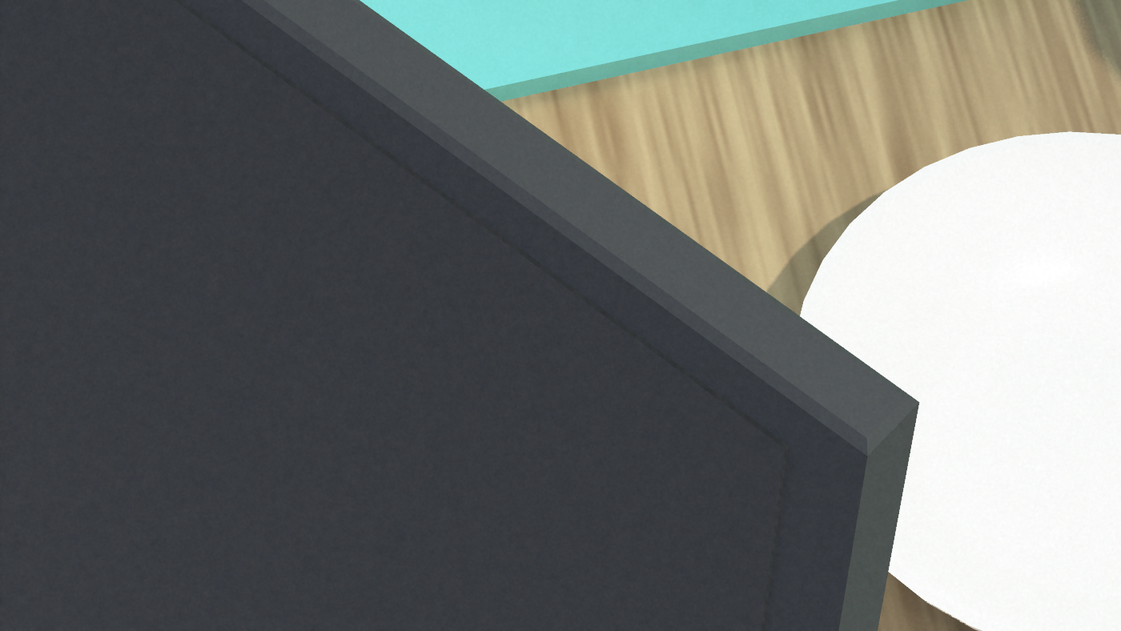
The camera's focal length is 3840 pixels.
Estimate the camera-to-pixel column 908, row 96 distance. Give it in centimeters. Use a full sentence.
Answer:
Pixel column 908, row 96 appears at a camera distance of 98.5 centimetres.
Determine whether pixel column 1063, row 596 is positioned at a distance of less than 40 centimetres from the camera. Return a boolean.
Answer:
false
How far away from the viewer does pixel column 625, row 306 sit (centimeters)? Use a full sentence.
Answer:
From the lens, pixel column 625, row 306 is about 37.8 centimetres away.
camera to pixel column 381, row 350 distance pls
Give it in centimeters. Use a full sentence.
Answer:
Pixel column 381, row 350 sits 42.5 centimetres from the camera.
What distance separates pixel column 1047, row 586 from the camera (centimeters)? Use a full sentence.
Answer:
Pixel column 1047, row 586 lies at roughly 90.3 centimetres from the camera.
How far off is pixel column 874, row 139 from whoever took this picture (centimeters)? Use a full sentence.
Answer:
The distance between the lens and pixel column 874, row 139 is 97.7 centimetres.
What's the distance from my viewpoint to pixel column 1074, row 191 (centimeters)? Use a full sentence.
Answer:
The z-distance from the camera to pixel column 1074, row 191 is 94.6 centimetres.
